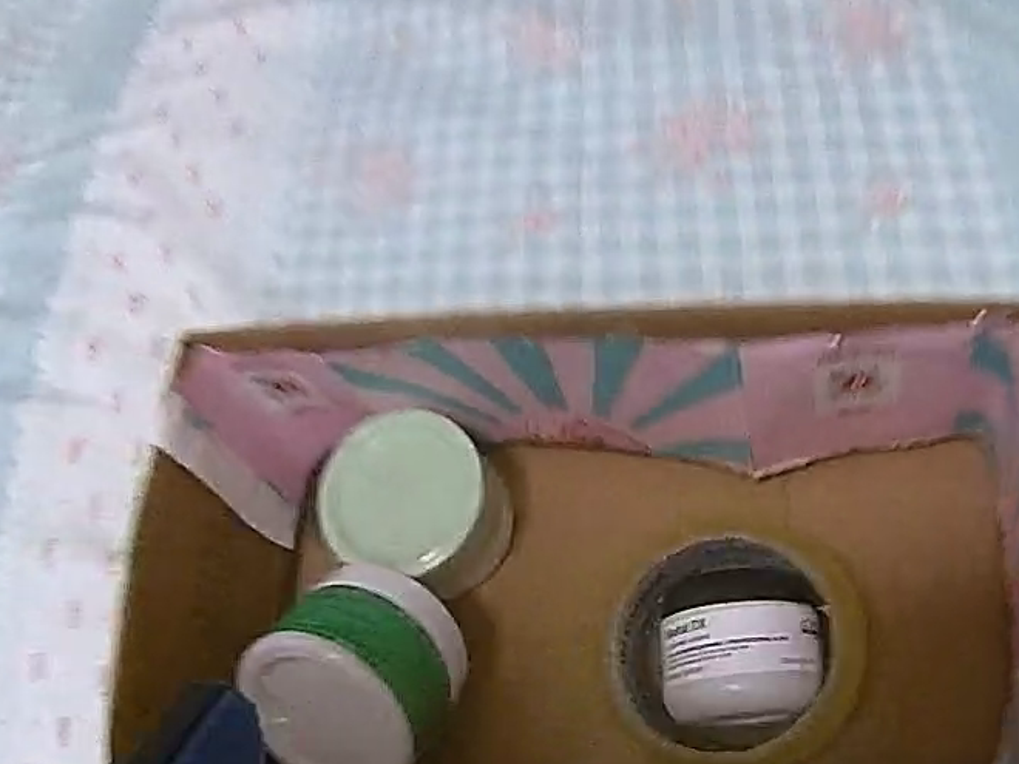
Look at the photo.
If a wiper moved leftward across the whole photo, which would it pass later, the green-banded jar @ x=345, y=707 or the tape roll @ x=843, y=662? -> the green-banded jar
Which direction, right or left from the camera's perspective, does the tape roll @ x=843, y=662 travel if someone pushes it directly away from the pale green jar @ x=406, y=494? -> right
